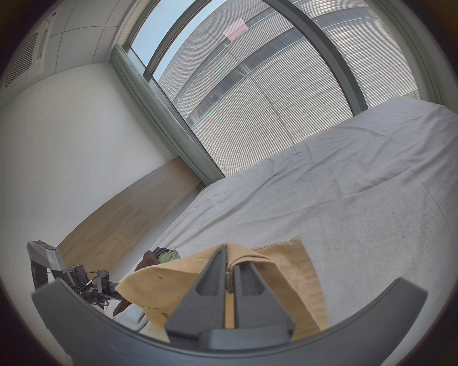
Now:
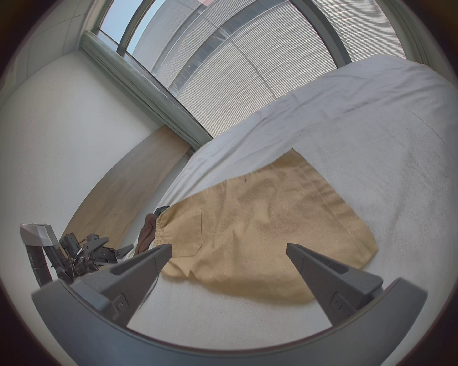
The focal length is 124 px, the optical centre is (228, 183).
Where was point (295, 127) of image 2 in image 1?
[305, 199]
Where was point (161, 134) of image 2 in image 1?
[174, 166]
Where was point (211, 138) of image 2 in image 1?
[223, 176]
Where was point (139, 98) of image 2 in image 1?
[158, 126]
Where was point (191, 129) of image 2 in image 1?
[203, 165]
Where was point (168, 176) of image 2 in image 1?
[174, 208]
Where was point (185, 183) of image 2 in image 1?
[189, 224]
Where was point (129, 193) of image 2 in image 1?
[133, 220]
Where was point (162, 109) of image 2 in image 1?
[178, 142]
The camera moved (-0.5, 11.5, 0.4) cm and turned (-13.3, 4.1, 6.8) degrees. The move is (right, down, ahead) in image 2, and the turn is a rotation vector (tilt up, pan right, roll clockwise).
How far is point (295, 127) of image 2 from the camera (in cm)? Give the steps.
Same point in image 1: (305, 199)
Lens distortion: too large to triangulate
Estimated depth ~ 33.1 cm
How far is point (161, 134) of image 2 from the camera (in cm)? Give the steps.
Same point in image 1: (174, 166)
Lens distortion: too large to triangulate
Estimated depth ~ 112.2 cm
